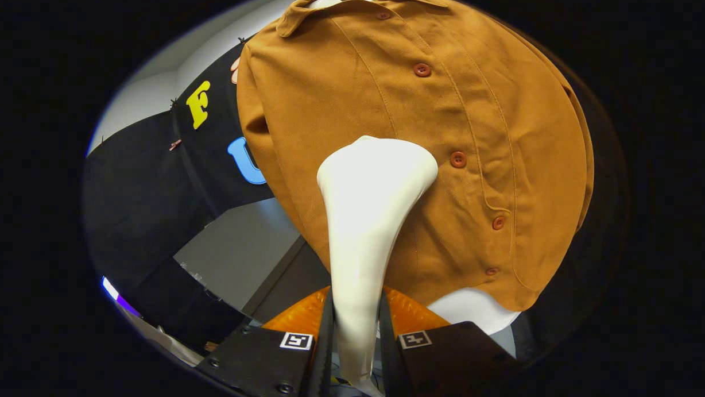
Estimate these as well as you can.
(1) Tell me the distance from the camera to pixel column 277, row 227.
A: 7.4 inches
B: 17.9 inches
C: 11.5 inches
D: 27.9 inches
Solution: C
(2) Need to know how much deeper pixel column 401, row 268 is than the buttons near column 457, row 160.
A: 3.4 inches
B: 2.2 inches
C: 5.3 inches
D: 1.4 inches
Solution: B
(3) Figure out whether the brown button-up shirt near column 444, row 108 or pixel column 408, row 265 is nearer the camera.
A: pixel column 408, row 265
B: the brown button-up shirt near column 444, row 108
Solution: B
(4) depth of the white garment steamer near column 367, row 218
A: 5.0 inches
B: 9.0 inches
Solution: A
(5) Pixel column 372, row 235 is how far from the camera?
A: 2.6 inches
B: 4.8 inches
Solution: B
(6) Using depth, how far is the buttons near column 457, row 160 from the white garment steamer near column 367, row 218?
A: 3.9 inches
B: 6.5 inches
Solution: A
